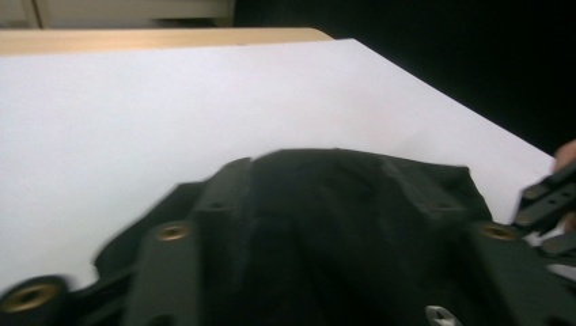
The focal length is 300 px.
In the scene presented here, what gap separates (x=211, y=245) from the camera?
2.88 inches

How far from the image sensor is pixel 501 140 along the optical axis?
445 millimetres

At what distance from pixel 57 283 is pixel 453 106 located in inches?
21.43

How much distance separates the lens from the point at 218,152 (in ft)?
0.820

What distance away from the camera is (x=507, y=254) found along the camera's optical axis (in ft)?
0.201

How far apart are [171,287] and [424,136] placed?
15.17 inches

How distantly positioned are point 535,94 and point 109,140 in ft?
2.926

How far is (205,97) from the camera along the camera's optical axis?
0.303 metres

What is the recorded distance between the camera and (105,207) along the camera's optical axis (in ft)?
0.609

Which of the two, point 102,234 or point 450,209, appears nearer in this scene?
point 450,209

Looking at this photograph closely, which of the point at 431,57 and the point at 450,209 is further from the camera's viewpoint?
the point at 431,57

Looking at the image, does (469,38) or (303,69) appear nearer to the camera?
(303,69)

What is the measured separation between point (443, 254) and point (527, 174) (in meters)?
0.425

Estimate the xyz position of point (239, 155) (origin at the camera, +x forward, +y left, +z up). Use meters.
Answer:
(0.255, 0.042, 0.007)

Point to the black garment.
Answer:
(340, 224)

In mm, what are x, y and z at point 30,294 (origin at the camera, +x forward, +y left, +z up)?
(56, 50, -25)

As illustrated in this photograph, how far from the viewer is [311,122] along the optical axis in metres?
0.325

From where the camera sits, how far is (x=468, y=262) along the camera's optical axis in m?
0.066
